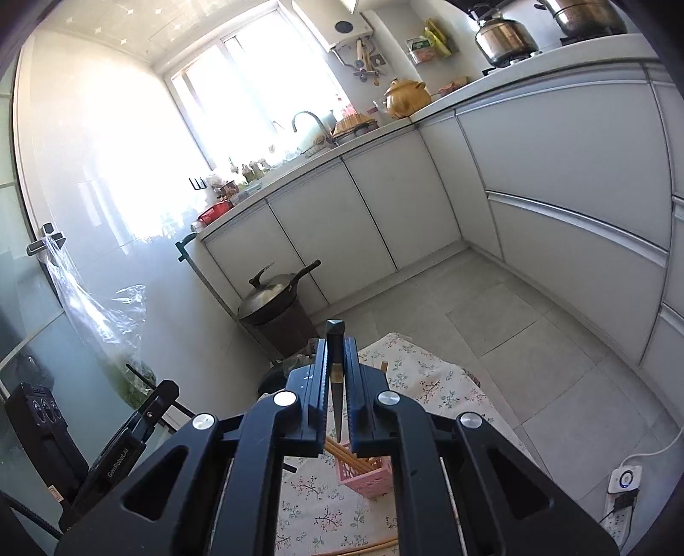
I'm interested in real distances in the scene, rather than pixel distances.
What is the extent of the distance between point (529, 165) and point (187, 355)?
48.58 inches

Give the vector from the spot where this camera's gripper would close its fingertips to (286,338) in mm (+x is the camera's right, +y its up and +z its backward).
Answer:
(-236, -215, -1032)

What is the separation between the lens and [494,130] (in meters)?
0.575

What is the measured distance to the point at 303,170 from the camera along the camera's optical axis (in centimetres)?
113.6

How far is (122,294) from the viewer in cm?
39.9

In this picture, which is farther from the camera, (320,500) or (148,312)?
(148,312)

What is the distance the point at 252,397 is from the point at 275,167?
144.6cm

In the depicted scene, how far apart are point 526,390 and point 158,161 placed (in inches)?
73.73

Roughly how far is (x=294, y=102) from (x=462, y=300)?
166.4 centimetres

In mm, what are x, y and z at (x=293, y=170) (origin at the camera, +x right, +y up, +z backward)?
(-209, 520, -1133)

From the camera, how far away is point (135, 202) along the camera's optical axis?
2.699 ft

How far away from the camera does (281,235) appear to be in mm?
1252

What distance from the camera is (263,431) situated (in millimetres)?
65

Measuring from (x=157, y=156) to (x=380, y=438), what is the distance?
160.7cm

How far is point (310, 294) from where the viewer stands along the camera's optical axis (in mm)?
1394

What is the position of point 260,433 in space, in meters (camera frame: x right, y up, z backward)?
(-0.022, -0.043, -0.064)

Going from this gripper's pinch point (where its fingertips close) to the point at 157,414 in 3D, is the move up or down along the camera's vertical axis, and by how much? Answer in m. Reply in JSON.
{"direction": "down", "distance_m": 0.070}

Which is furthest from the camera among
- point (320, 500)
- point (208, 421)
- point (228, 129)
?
point (228, 129)

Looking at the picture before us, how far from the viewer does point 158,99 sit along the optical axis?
1.201m

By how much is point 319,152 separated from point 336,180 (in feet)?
1.470

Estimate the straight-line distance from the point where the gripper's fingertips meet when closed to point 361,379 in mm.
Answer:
37

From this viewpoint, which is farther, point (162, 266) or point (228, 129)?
point (228, 129)

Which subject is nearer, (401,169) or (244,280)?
(401,169)

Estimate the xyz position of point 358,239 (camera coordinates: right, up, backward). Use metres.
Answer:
(0.100, 0.214, -1.288)

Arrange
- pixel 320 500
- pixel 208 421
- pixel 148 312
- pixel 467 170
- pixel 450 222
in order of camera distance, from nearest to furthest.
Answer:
pixel 208 421 → pixel 320 500 → pixel 148 312 → pixel 467 170 → pixel 450 222

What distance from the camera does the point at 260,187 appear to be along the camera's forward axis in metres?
1.599

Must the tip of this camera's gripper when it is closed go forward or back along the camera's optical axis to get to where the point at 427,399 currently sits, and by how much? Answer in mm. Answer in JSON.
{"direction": "forward", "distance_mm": 342}
